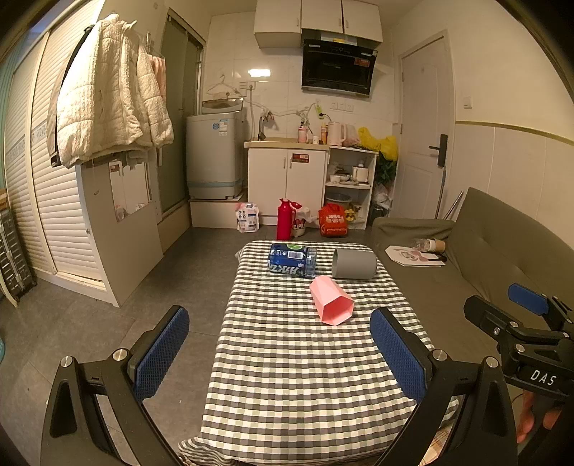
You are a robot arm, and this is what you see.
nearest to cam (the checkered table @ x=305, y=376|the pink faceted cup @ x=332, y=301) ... The checkered table.
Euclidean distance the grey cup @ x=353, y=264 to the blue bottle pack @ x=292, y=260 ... 5.7 inches.
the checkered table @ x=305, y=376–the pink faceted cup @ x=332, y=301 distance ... 5.4 inches.
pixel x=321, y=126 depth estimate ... 77.5 inches.
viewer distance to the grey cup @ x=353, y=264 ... 19.5 inches.
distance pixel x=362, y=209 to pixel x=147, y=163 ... 79.3 inches.
